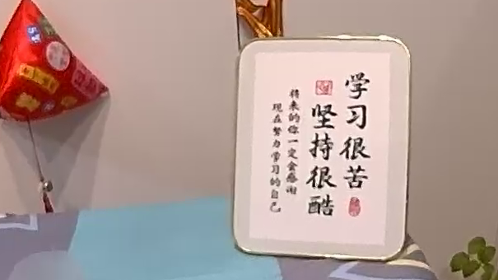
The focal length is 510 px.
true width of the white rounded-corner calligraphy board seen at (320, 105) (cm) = 19
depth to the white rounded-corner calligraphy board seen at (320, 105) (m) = 0.55
